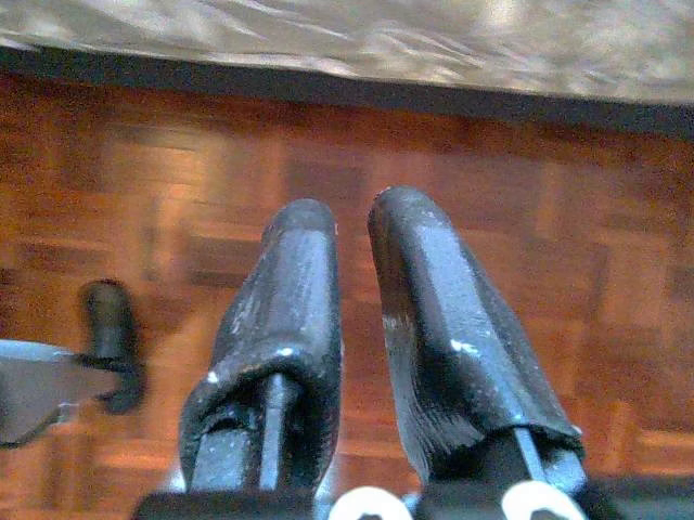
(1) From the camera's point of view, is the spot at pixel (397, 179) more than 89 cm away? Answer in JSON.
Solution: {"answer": false}
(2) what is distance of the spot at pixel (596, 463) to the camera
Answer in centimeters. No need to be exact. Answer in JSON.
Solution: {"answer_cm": 74}
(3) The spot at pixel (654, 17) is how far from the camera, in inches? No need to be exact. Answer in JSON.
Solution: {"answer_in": 15}
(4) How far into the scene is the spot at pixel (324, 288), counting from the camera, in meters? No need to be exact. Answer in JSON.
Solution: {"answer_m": 0.06}
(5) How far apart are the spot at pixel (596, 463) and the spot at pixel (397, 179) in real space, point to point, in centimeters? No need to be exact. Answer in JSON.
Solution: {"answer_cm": 60}
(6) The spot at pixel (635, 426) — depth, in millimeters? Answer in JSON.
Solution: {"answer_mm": 731}
